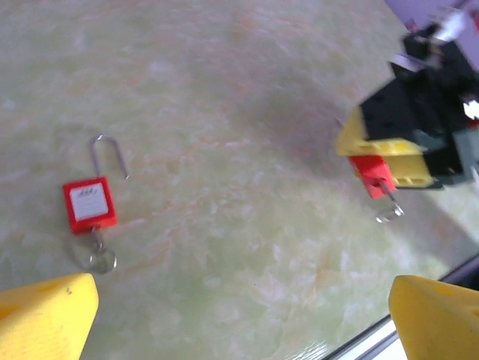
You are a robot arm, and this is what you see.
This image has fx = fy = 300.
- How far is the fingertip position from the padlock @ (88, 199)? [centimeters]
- The gap is 22.5 centimeters.
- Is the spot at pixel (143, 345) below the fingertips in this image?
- Yes.
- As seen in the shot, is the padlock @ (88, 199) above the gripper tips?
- Yes.
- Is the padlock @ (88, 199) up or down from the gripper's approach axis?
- You'd move down.
